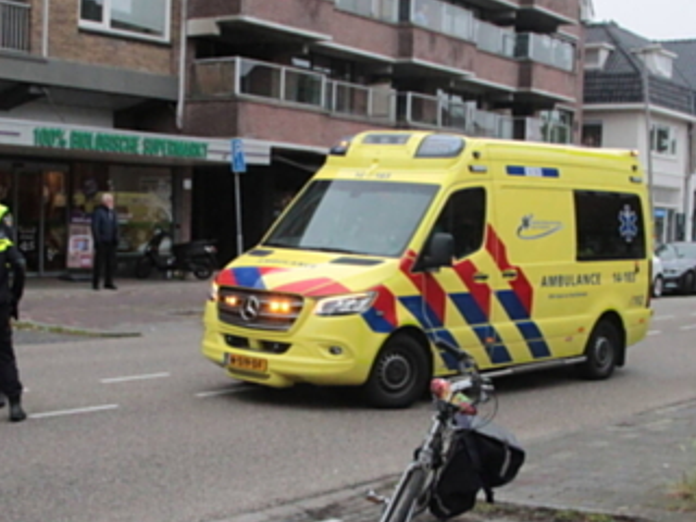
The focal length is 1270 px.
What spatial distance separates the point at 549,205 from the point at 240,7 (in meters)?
18.2

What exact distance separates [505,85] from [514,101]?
3035mm

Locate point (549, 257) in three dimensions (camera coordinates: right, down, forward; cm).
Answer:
(200, -3, 1272)

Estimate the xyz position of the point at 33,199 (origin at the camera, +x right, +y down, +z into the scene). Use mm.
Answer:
(-6902, -1359, 27824)

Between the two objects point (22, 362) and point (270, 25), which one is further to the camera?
point (270, 25)

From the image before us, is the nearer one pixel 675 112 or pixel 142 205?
pixel 142 205

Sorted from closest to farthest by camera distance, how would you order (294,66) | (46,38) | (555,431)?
1. (555,431)
2. (46,38)
3. (294,66)

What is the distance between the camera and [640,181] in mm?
14323

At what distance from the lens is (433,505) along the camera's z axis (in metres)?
5.95

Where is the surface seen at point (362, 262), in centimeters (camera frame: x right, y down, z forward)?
(12, 1, 1104)

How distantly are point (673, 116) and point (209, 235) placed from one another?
31402 mm

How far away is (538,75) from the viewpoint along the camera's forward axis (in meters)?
43.9

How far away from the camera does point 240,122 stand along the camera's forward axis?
2928 cm

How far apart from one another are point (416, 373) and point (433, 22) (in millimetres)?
27144

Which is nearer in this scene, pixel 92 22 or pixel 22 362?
pixel 22 362

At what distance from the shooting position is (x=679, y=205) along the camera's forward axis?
60.8 meters

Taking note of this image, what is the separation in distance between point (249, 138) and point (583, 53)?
30614 mm

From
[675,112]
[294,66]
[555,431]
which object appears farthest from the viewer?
[675,112]

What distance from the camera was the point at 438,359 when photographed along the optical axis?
38.0 ft

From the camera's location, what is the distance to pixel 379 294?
35.4 feet

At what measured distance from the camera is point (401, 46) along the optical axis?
119 ft

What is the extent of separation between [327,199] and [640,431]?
3.76 m

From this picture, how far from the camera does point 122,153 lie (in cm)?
2616
